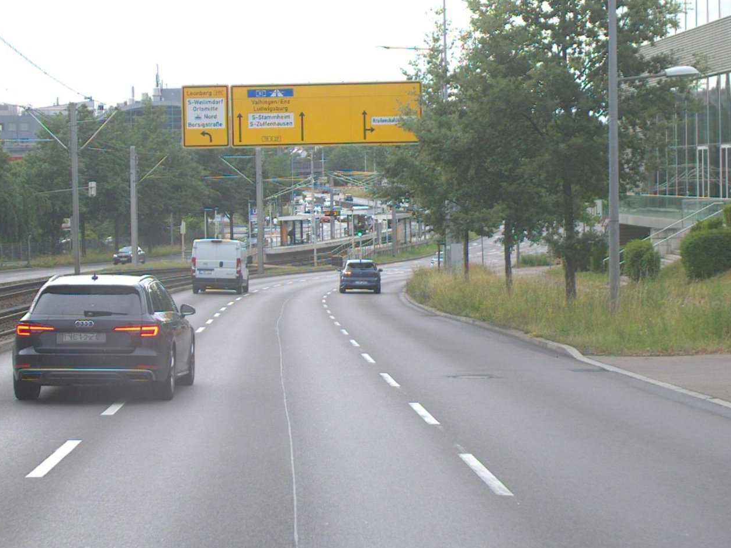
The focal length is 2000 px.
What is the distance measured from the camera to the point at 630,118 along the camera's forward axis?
3790cm

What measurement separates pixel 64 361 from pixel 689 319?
49.7ft

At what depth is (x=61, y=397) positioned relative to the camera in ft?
74.3

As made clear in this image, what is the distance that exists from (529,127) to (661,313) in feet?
38.2

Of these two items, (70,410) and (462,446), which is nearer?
(462,446)

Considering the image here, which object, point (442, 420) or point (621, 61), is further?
point (621, 61)

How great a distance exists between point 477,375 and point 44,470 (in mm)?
13242

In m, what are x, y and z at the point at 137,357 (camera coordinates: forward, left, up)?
(20.92, 2.39, -0.87)

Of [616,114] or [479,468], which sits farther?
[616,114]

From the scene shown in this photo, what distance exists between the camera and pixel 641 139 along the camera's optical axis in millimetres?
43722

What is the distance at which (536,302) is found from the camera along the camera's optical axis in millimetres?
46169

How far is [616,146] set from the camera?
41.9 metres

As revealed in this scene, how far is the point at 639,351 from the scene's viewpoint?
3199 centimetres

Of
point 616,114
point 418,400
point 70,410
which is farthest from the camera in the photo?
point 616,114

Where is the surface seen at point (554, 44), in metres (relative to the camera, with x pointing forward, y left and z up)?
(45.10, -4.23, 5.11)

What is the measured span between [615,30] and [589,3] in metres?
1.85

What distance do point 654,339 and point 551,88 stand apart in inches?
404

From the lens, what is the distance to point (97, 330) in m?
20.9

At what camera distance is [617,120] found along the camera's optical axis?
1658 inches

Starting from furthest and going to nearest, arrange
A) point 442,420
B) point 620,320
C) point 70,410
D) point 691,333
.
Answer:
point 620,320
point 691,333
point 70,410
point 442,420

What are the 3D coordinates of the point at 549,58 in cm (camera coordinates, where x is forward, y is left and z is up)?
(4485, -409, 478)

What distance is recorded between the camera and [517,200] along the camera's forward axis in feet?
177

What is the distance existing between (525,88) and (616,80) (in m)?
1.86
